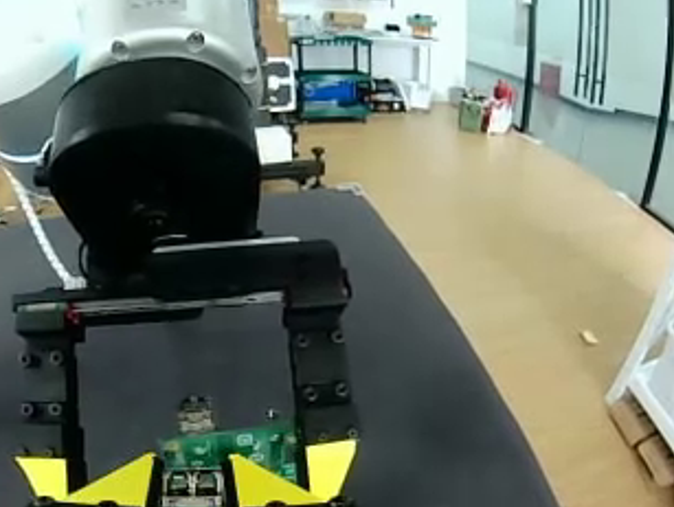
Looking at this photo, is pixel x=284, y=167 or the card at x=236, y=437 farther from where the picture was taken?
pixel x=284, y=167
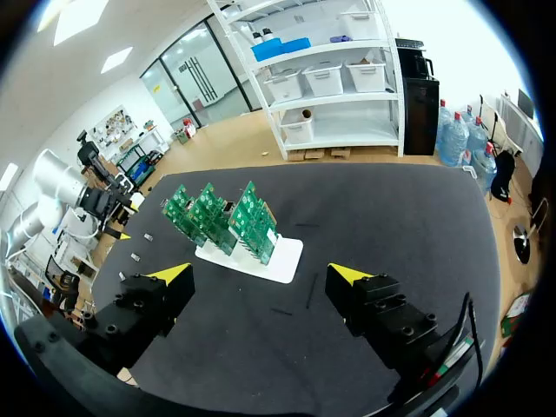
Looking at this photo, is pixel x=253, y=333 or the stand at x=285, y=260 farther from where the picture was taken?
the stand at x=285, y=260
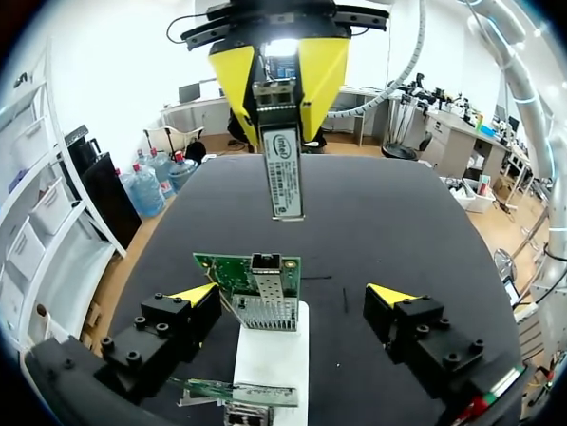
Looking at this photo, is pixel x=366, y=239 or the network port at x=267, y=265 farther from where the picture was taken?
pixel x=366, y=239
